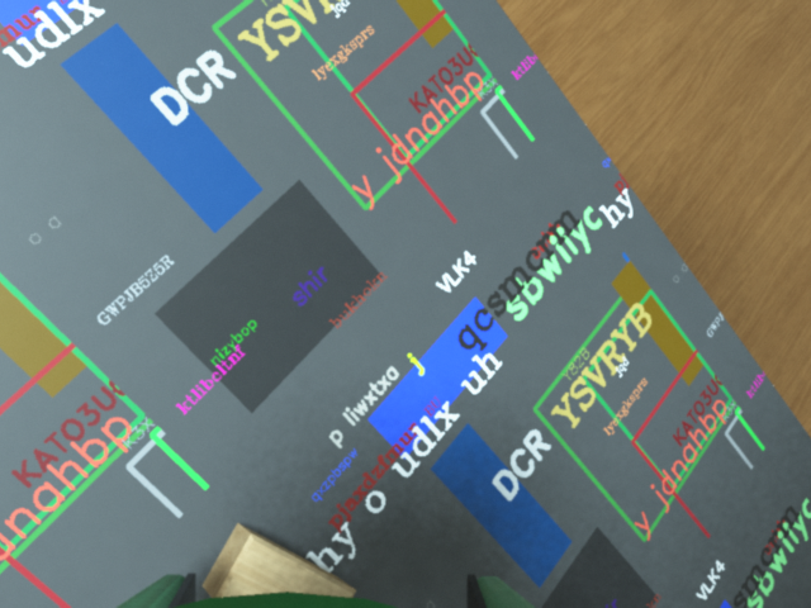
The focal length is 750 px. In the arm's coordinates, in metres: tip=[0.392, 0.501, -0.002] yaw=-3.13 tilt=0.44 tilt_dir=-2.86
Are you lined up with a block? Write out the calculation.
Block: pixel (268, 570)
Where the gripper would land: (279, 551)
Error right in the image ≈ -0.003 m
Error up in the image ≈ -0.004 m
Image right, in the arm's axes = (cos(yaw), sin(yaw)) = (cos(-3.13), sin(-3.13)) = (-1.000, -0.012)
Image up, in the arm's axes = (-sin(yaw), cos(yaw)) = (0.012, -1.000)
Move = error right * image right + error up * image up = -0.003 * (-1.000, -0.012) + (-0.004) * (0.012, -1.000) = (0.003, 0.004) m
New position = tip + move = (0.392, 0.501) + (0.003, 0.004) = (0.395, 0.505) m
Distance to move = sqrt(0.003^2 + 0.004^2) = 0.005 m
Lined up (within 0.02 m)? 0.005 < 0.02, so yes
